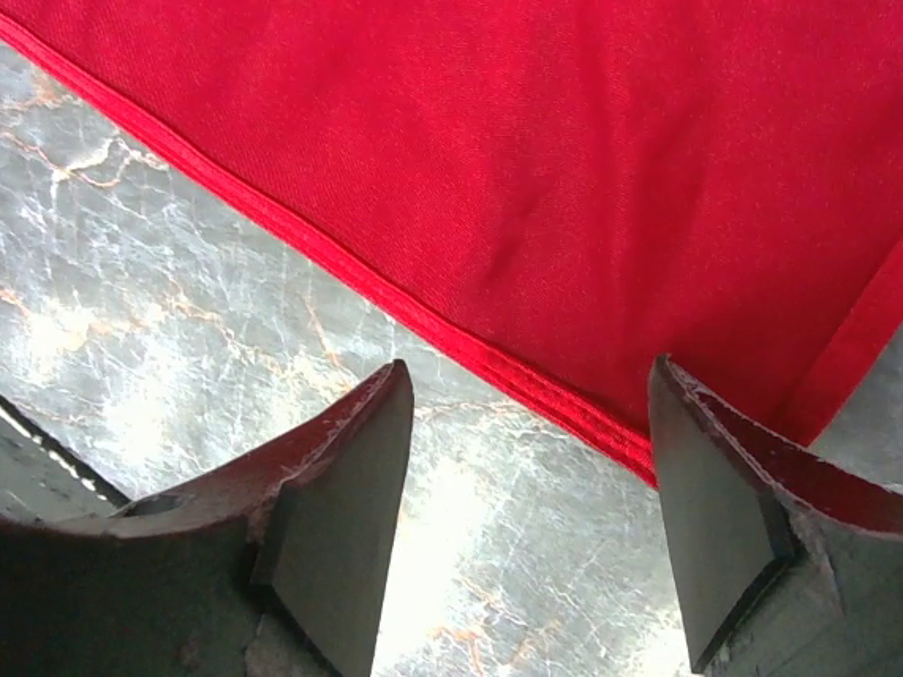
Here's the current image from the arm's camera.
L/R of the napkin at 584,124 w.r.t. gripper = right
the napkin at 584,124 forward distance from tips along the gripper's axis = 4.1 centimetres
